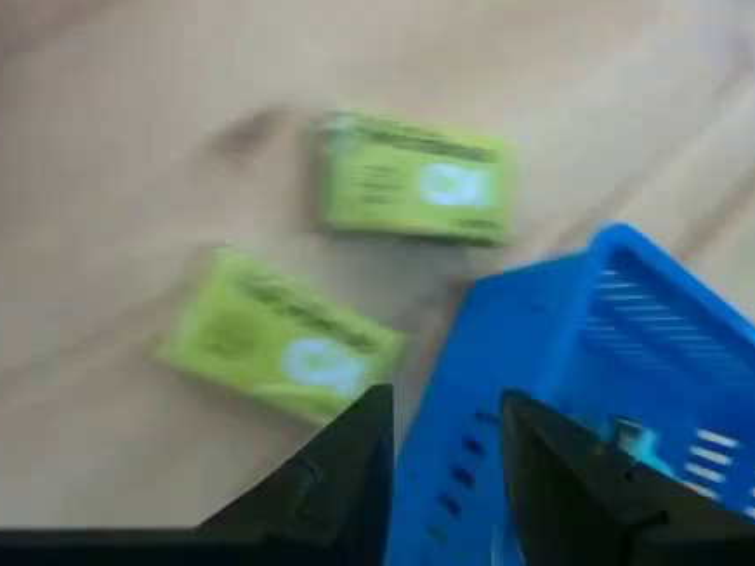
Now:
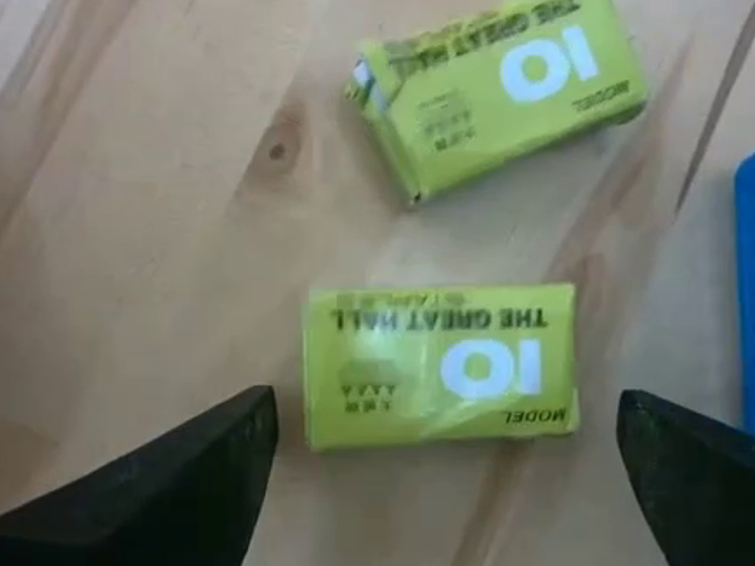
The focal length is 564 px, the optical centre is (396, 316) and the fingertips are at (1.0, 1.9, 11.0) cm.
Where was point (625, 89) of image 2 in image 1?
[494, 227]
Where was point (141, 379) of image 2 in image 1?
[39, 249]
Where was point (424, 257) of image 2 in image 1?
[313, 268]
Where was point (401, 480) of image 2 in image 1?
[218, 416]
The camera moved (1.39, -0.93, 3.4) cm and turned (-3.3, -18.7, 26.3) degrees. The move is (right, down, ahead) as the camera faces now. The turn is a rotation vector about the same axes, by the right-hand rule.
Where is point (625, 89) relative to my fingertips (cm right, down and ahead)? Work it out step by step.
In image 1: (494, 227)
Lens distortion: small, but the point shifts too little to triangulate reliably
Depth ~ 11.8 cm
Right of the camera = (x - centre x) * depth / focal length = (625 - 396) * 11.8 / 564 = 4.8 cm
Down from the camera = (y - centre y) * depth / focal length = (89 - 316) * 11.8 / 564 = -4.7 cm
From the fingertips = (right, down, depth) - fingertips = (4.8, -4.7, 11.8) - (1.0, 1.9, 11.0) = (3.8, -6.6, 0.8) cm
Between the fingers? no
